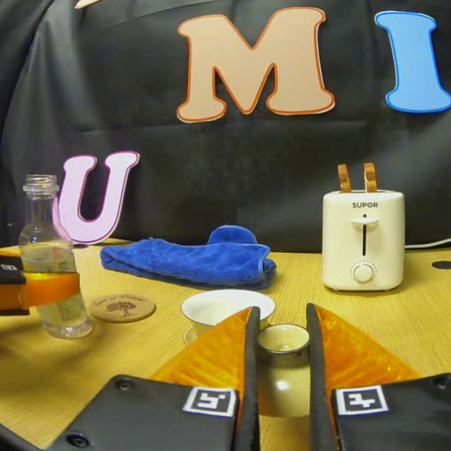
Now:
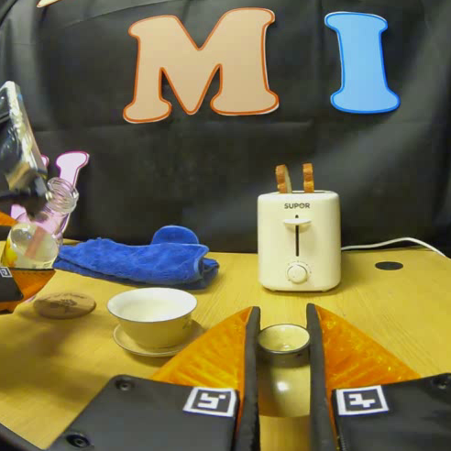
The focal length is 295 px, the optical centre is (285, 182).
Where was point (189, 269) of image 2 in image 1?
[253, 270]
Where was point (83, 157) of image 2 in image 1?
[134, 157]
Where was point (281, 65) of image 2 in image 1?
[335, 64]
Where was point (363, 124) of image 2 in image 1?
[418, 123]
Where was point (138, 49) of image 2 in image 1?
[189, 49]
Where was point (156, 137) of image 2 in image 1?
[210, 136]
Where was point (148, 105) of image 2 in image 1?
[203, 105]
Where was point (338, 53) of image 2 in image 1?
[391, 52]
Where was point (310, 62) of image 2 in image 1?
[363, 61]
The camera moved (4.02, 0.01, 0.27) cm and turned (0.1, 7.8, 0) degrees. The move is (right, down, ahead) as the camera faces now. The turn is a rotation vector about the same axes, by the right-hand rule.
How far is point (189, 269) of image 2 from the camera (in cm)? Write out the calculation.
Same point in image 1: (253, 270)
Lens distortion: too large to triangulate
Estimated depth ~ 41.5 cm
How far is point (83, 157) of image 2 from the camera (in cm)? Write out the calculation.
Same point in image 1: (134, 157)
Lens distortion: too large to triangulate
Estimated depth ~ 66.3 cm
